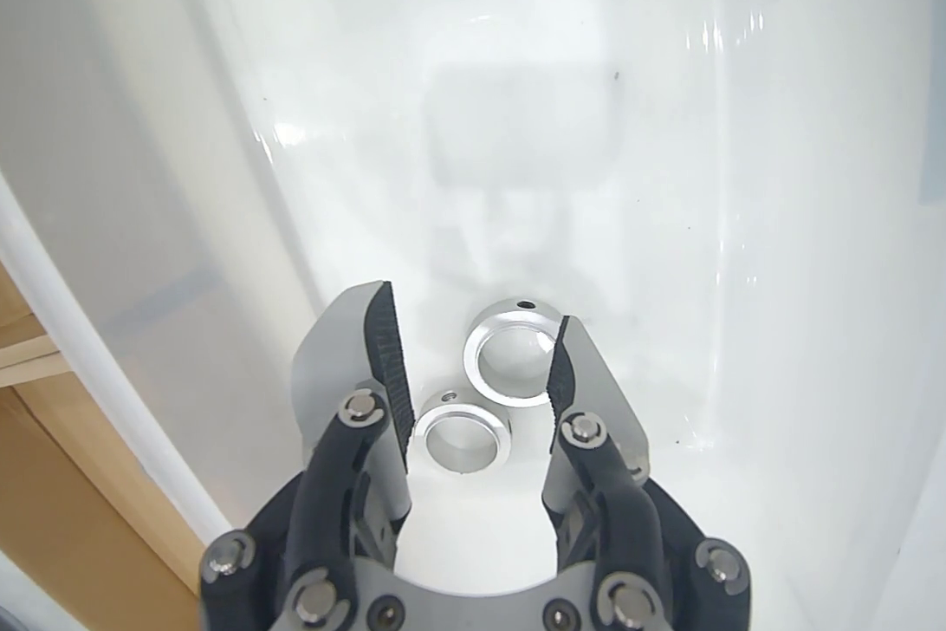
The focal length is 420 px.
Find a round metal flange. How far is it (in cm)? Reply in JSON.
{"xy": [511, 340], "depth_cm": 18.3}
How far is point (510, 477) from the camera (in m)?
0.227
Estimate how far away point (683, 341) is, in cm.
18.1
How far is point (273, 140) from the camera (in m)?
0.163
